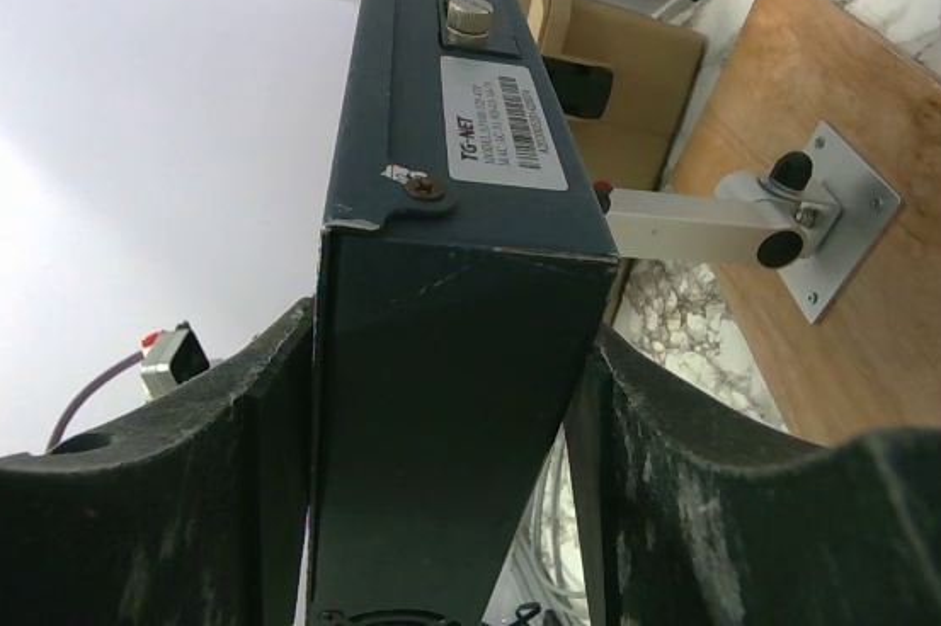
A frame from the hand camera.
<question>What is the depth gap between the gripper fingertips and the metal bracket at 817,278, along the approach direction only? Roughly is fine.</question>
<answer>Around 17 centimetres forward.</answer>
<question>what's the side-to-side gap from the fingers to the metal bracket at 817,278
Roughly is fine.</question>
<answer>For the metal bracket at 817,278: 23 centimetres right.</answer>
